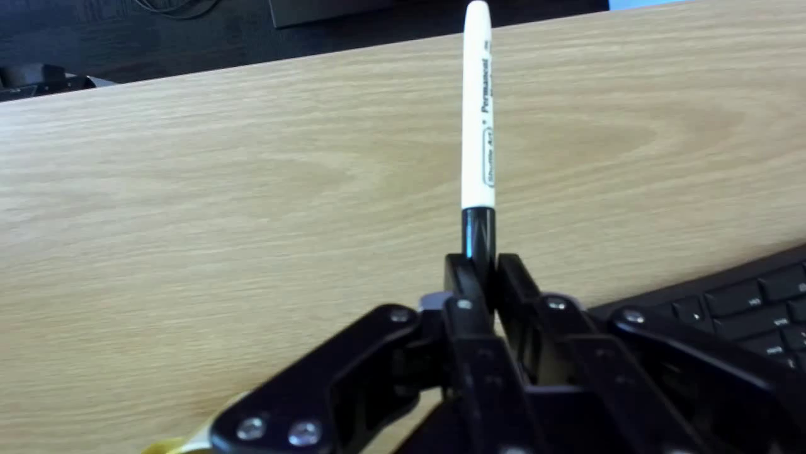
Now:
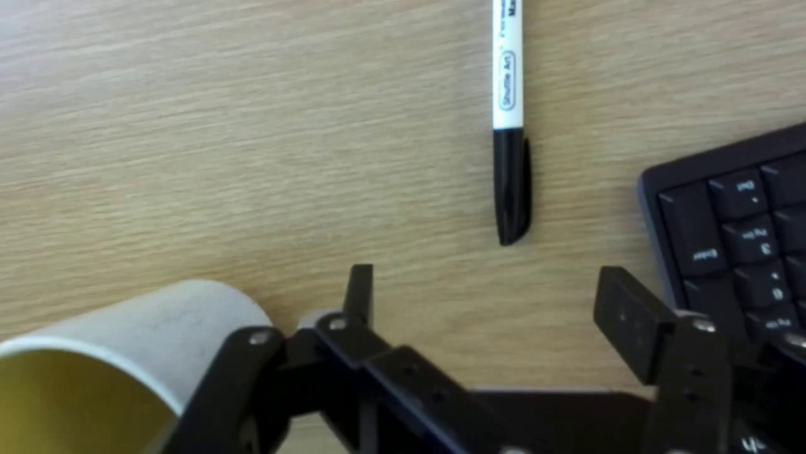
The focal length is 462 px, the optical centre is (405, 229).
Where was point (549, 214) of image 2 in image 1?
hidden
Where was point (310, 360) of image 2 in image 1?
on the gripper
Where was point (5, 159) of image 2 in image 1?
[134, 312]
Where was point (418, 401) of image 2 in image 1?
on the gripper
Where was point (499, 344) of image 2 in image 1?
hidden
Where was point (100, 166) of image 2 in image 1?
[197, 318]
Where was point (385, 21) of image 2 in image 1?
[373, 246]
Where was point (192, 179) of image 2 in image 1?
[256, 326]
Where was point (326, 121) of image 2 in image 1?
[339, 296]
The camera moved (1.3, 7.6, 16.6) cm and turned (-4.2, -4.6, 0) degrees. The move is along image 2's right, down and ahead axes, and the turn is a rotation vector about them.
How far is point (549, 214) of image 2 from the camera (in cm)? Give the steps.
In image 1: hidden, so can't triangulate
Estimated depth ≈ 21.1 cm
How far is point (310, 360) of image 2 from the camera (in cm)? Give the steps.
In image 1: it moves with the camera, so can't triangulate
Estimated depth ≈ 11.2 cm
